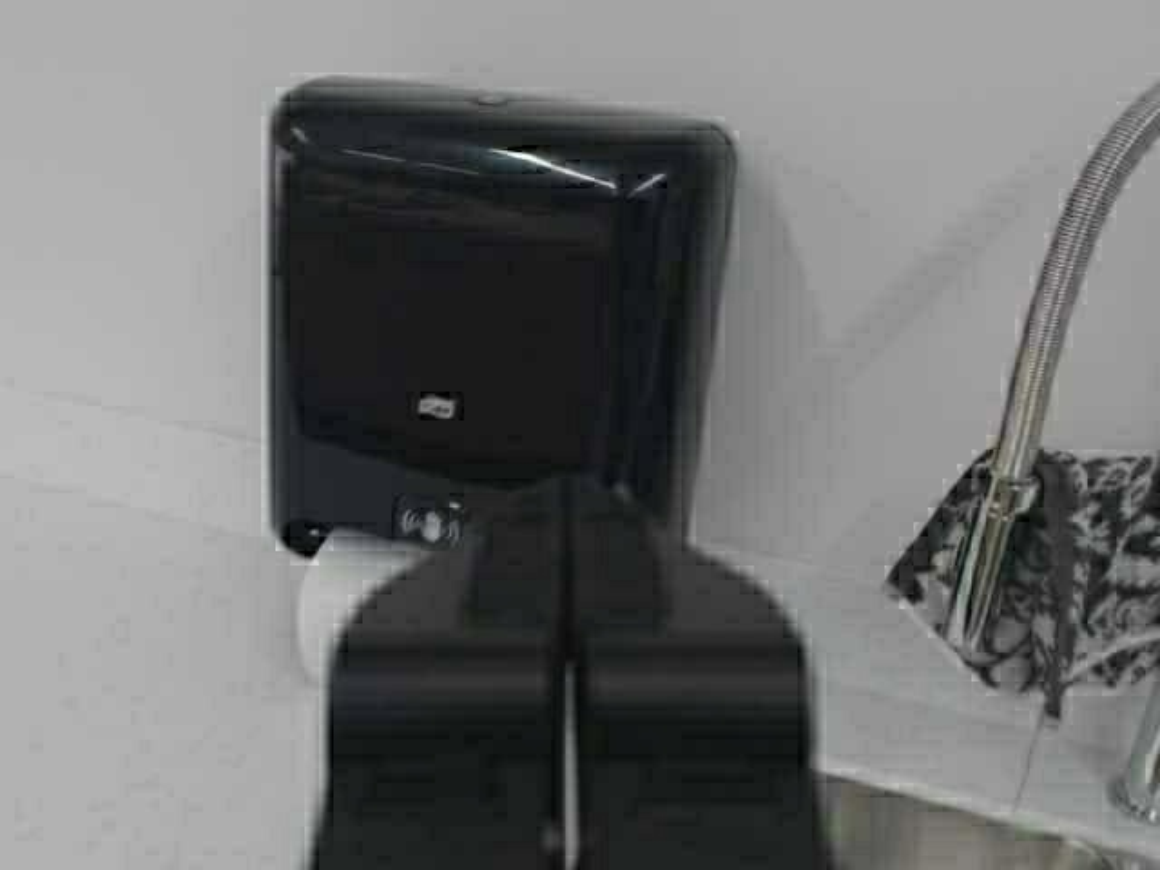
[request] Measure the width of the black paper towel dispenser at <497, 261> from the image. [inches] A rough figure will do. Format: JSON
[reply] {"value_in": 12}
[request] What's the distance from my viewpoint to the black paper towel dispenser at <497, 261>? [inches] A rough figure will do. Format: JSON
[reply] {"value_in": 29}
